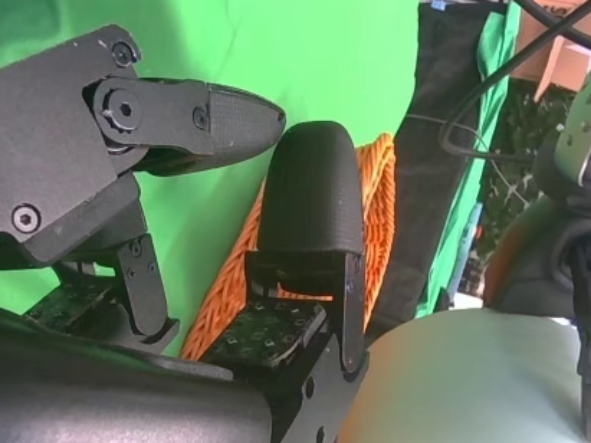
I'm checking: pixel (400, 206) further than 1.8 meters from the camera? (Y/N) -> N
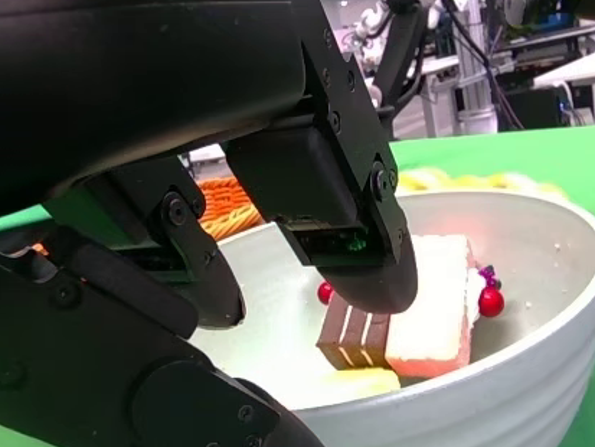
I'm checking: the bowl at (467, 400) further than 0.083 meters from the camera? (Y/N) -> Y
